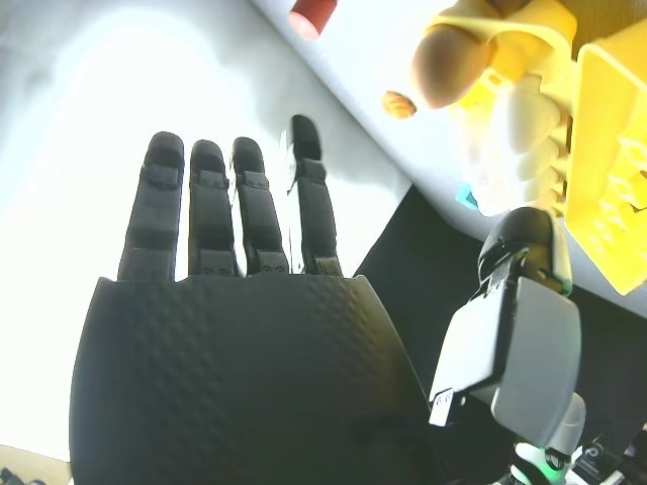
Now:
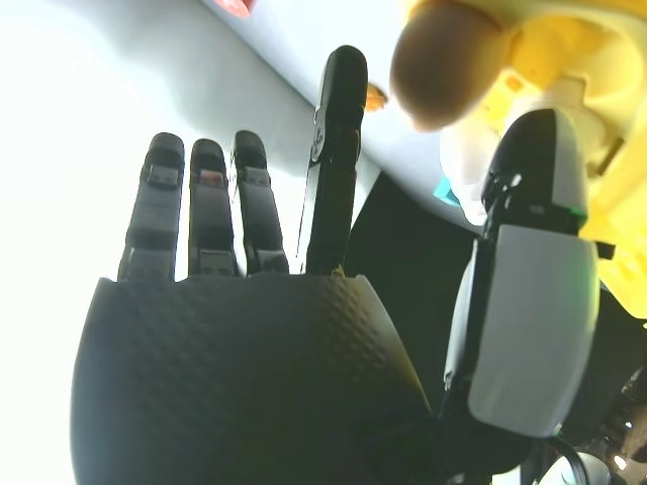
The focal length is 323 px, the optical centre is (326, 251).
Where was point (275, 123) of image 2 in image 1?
[323, 130]
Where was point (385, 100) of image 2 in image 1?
[414, 109]
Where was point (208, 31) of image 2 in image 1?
[280, 54]
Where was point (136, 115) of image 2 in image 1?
[221, 111]
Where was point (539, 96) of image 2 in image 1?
[512, 89]
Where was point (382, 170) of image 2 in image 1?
[413, 182]
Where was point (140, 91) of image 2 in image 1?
[226, 93]
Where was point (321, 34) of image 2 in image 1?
[368, 56]
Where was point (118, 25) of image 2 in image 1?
[219, 45]
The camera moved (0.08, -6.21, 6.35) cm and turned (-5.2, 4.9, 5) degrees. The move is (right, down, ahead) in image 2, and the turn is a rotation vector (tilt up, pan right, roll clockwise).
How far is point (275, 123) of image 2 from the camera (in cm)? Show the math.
In image 1: (323, 130)
Lens distortion: small
Without the rotation = (323, 130) rotated by (5.2, -4.9, -5) degrees = (282, 96)
Disparity in y = 96 - 123 = -27 px
Pixels from centre = 96 - 251 = -155 px
Depth = (focal length * move down - pixels from centre * move ahead) / disparity = (323 * (-6.21) - (-155) * 6.35) / (-27) = (-2005.83 - (-984.25)) / (-27) = -1021.58 / (-27) = 37.8 cm
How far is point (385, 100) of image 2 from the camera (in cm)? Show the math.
In image 1: (414, 109)
Lens distortion: small
Without the rotation = (414, 109) rotated by (5.2, -4.9, -5) degrees = (374, 69)
Disparity in y = 69 - 100 = -31 px
Pixels from centre = 69 - 251 = -182 px
Depth = (focal length * move down - pixels from centre * move ahead) / disparity = (323 * (-6.21) - (-182) * 6.35) / (-31) = (-2005.83 - (-1155.7)) / (-31) = -850.13 / (-31) = 27.4 cm
